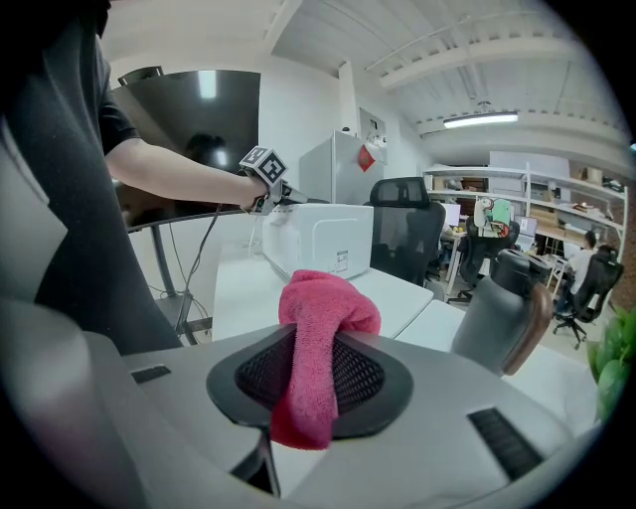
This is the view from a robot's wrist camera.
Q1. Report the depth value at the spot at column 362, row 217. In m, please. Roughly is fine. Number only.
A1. 0.48

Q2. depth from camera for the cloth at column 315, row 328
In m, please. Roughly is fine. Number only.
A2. 0.09

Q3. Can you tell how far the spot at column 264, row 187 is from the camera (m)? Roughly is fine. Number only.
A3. 0.33

